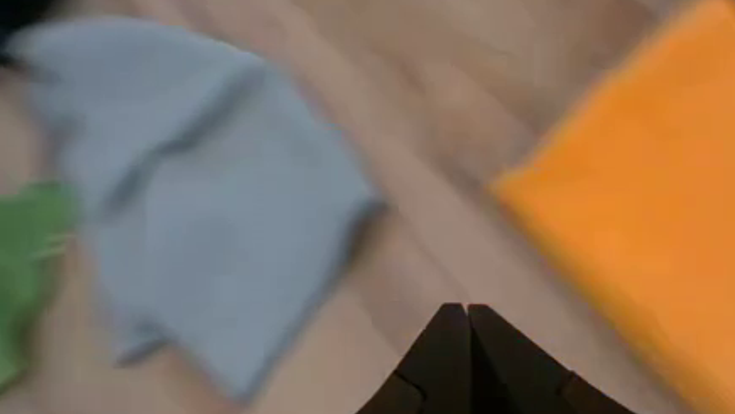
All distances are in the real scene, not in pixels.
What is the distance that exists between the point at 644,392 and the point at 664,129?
0.13m

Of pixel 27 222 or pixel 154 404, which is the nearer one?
pixel 154 404

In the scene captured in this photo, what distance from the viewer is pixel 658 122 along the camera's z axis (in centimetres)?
25.3

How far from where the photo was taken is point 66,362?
0.42 metres

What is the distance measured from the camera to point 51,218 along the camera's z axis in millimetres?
447

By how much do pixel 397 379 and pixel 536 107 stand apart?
0.27m

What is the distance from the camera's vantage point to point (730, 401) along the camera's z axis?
0.21m

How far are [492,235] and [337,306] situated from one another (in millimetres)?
104

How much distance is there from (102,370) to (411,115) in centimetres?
28.2

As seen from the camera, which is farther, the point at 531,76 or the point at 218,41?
the point at 218,41

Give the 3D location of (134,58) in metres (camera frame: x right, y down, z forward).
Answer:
(-0.171, -0.109, 0.428)

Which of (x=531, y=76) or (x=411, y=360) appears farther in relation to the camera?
(x=531, y=76)

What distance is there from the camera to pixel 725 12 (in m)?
0.24

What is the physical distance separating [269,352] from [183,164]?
0.14m

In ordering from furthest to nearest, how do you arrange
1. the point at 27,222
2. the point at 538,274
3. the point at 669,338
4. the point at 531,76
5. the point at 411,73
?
the point at 27,222
the point at 411,73
the point at 531,76
the point at 538,274
the point at 669,338

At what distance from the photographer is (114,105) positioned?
0.43 m

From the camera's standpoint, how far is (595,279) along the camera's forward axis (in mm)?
257

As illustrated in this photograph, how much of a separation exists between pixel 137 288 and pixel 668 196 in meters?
0.32

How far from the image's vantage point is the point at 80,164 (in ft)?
1.47

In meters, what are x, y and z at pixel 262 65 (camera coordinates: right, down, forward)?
(-0.070, -0.096, 0.386)

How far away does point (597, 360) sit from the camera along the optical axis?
26.4 cm

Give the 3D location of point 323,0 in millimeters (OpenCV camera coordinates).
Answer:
(-29, -144, 395)

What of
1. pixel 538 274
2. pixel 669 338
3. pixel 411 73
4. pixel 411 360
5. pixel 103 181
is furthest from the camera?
pixel 103 181
